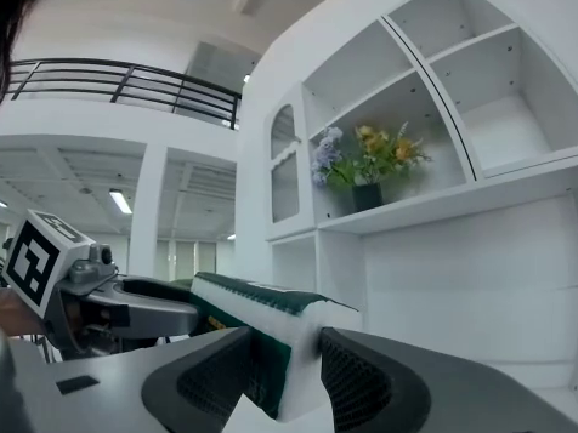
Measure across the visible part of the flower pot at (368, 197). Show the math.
Real size ≈ 9.1 cm
Edges: (353, 199), (382, 194)
Size in pixels = √((382 − 353)² + (199 − 194)²) = 29 px
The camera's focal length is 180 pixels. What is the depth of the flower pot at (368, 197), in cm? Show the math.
Distance from the camera = focal length × real size ÷ size in pixels = 180 × 9.1 ÷ 29 = 56.5 cm
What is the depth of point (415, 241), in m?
0.522
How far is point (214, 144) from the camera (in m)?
1.852
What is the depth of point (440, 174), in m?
0.457
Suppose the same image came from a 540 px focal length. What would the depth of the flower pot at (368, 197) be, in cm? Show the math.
Distance from the camera = focal length × real size ÷ size in pixels = 540 × 9.1 ÷ 29 = 169.4 cm
